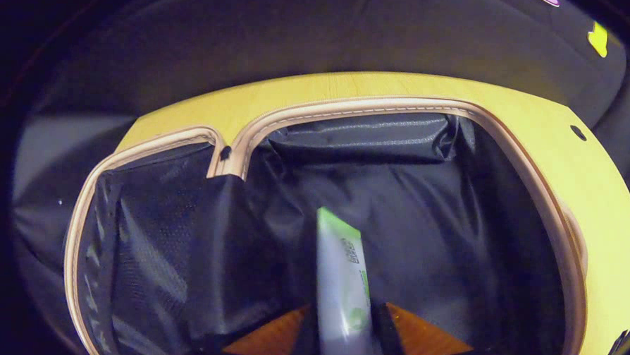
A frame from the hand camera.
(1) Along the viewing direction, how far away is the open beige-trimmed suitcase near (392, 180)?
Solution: 198 mm.
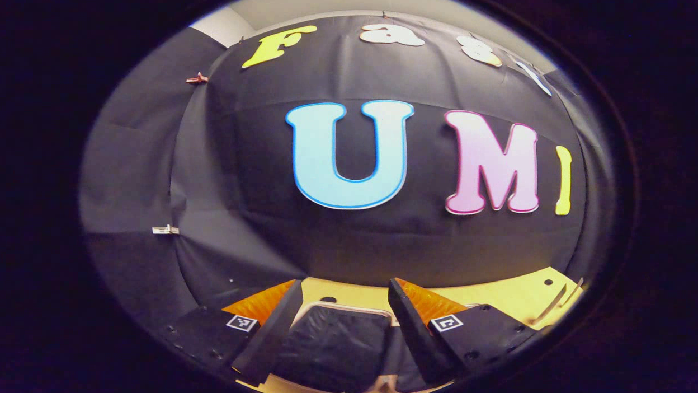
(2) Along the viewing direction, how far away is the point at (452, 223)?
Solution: 420 mm.
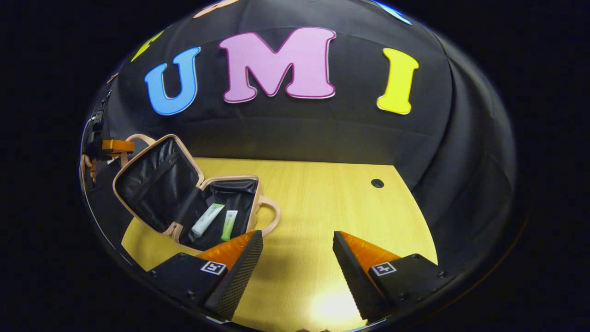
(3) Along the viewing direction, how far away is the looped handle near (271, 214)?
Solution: 426 mm.
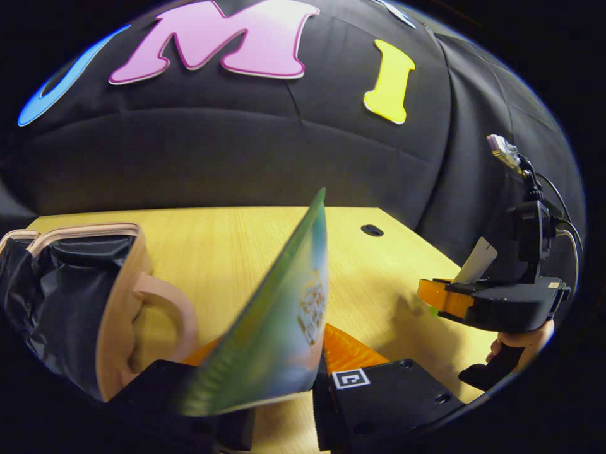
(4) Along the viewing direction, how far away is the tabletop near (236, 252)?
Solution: 303 mm.
